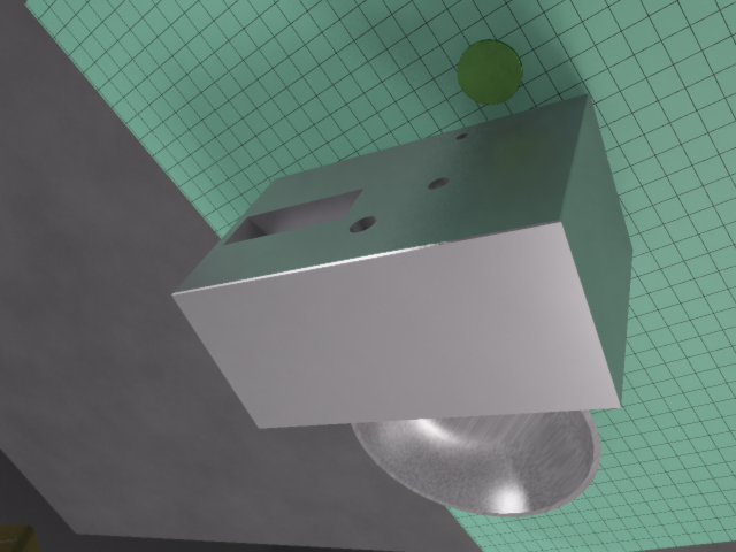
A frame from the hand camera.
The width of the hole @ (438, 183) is 0.8 centimetres.
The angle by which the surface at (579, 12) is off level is 0°.
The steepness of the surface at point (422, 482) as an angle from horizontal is 60°.
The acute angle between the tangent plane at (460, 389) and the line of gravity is 90°.
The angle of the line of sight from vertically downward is 41°.
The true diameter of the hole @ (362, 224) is 1.0 centimetres.
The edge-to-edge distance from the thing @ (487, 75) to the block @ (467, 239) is 0.6 centimetres.
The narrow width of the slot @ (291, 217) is 2.1 centimetres.
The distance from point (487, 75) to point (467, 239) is 8.7 centimetres.
